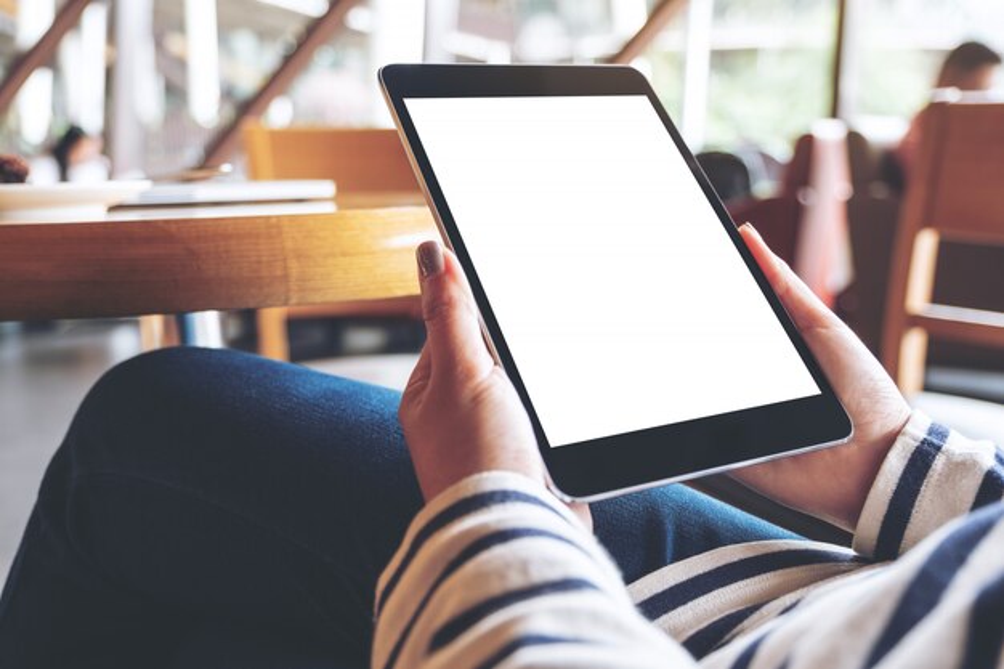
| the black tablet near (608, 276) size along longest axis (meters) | 0.185 |
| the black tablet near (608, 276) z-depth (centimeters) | 51.2 |
